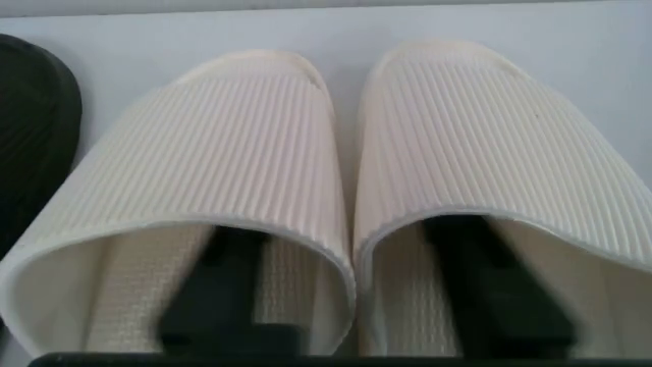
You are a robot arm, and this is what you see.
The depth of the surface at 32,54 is 18.6 centimeters.
